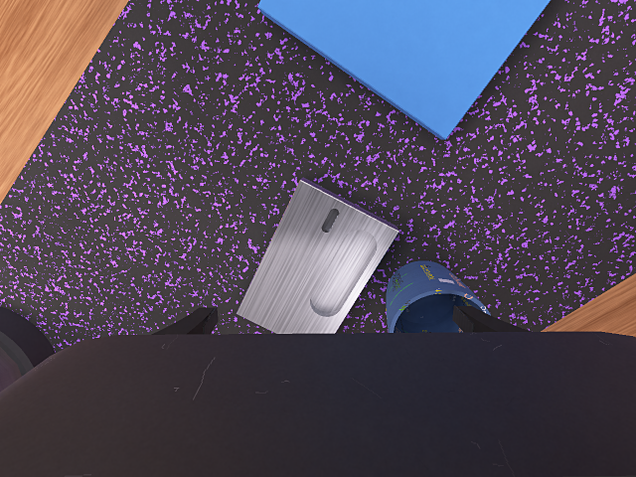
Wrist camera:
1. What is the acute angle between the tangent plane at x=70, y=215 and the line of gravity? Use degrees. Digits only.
90
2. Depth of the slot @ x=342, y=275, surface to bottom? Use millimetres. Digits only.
5
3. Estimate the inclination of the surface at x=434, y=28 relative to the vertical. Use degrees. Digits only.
90
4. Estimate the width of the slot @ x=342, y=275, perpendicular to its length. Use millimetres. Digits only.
20
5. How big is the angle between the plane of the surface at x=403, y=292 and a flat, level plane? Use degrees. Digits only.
88
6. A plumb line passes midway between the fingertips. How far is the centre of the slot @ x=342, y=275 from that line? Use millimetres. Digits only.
4
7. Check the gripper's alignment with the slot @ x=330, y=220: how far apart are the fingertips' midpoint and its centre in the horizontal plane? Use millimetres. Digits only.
30
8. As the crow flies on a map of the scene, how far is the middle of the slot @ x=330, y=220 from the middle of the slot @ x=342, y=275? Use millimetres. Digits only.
34
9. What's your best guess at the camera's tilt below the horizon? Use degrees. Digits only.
71
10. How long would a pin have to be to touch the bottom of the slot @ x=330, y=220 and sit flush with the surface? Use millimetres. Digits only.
6
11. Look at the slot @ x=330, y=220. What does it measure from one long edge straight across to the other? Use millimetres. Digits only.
5
